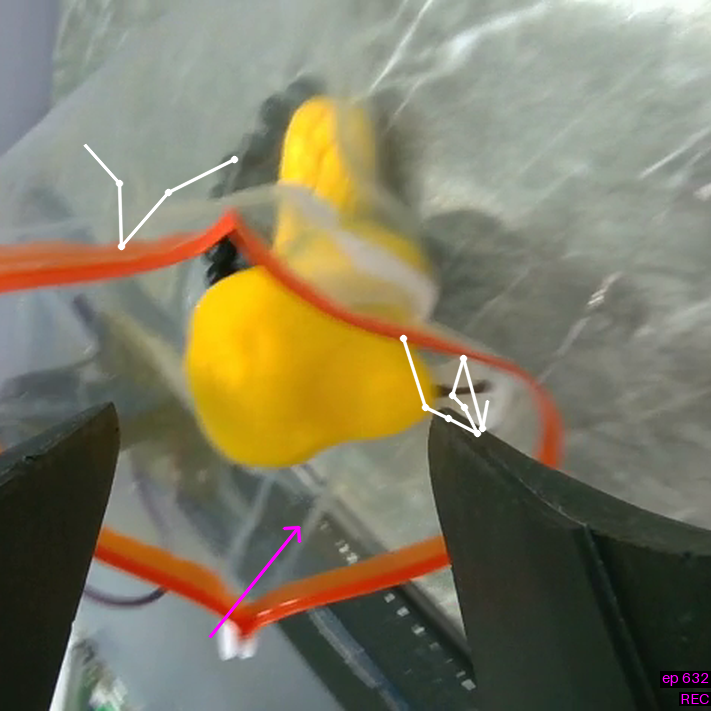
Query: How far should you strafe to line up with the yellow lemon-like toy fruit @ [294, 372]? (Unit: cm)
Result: 0.6 cm right
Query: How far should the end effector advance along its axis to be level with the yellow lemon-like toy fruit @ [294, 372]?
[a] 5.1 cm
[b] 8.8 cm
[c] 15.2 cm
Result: [a] 5.1 cm
